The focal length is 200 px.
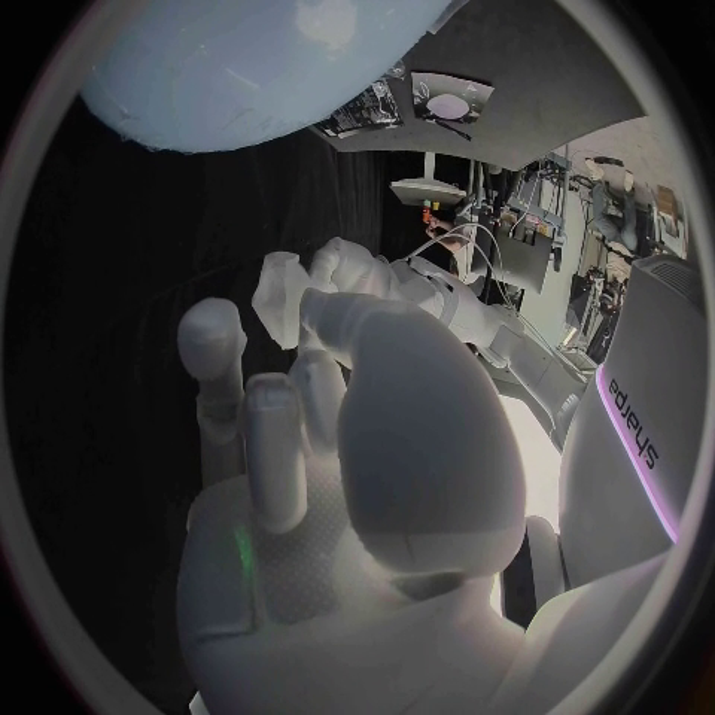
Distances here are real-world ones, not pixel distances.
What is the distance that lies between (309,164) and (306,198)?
16.8cm

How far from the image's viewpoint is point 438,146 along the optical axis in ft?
1.410

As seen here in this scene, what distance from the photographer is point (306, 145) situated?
0.841 m

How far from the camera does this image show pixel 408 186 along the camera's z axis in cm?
132.4

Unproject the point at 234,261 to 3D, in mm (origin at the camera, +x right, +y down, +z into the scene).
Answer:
(-447, -291, 649)

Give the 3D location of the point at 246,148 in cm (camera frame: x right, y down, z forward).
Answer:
(-40.1, -63.6, 53.7)

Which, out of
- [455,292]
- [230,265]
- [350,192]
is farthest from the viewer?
[350,192]

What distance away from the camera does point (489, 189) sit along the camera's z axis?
0.554 meters

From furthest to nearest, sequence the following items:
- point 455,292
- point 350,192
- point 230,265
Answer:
point 350,192
point 230,265
point 455,292

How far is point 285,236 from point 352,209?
96.9 centimetres

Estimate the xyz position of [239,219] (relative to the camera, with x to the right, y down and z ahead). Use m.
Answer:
(-0.429, -0.417, 0.619)

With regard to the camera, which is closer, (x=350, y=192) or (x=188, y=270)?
(x=188, y=270)

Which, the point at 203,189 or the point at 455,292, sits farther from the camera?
the point at 203,189

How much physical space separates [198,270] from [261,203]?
0.368 metres

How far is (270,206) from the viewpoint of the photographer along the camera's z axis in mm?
752

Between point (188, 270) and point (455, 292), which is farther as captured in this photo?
point (188, 270)

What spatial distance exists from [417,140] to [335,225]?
106.0cm

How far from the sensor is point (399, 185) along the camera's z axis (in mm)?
1332

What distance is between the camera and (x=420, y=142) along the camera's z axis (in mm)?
428

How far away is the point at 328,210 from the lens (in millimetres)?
1237

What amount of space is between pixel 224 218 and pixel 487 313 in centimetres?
83.1

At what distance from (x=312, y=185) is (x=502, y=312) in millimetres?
1115

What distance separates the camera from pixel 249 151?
0.553m
